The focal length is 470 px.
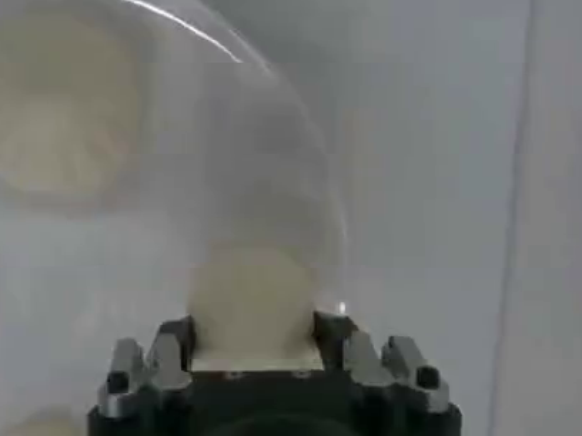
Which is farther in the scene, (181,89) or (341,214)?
(341,214)

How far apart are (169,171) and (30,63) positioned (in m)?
0.080

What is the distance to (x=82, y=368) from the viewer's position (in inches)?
8.63

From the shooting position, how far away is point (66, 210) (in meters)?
0.212

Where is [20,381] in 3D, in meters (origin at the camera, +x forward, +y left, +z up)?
(0.208, 0.130, -0.078)

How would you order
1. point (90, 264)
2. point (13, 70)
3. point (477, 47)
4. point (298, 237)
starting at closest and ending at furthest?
point (13, 70), point (90, 264), point (298, 237), point (477, 47)

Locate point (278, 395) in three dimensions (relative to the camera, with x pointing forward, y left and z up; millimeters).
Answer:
(124, 4, -47)

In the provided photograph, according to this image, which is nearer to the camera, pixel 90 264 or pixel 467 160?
pixel 90 264

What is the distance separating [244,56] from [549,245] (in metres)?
0.254

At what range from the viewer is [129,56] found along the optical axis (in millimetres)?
211

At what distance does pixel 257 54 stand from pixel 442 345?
22.3 cm

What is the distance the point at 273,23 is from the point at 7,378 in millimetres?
226

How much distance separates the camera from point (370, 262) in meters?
0.290

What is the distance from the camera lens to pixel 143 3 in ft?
0.675

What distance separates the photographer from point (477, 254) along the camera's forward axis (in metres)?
0.327

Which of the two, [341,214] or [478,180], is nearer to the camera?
[341,214]

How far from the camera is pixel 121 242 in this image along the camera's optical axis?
0.224 metres

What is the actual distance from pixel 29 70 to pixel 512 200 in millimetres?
305

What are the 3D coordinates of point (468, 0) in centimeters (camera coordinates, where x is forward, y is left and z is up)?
(30.8, -11.1, 13.8)

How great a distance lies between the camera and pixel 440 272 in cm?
31.6

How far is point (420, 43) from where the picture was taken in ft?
0.968

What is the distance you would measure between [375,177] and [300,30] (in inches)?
3.78

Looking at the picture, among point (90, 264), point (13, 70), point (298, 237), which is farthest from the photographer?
point (298, 237)
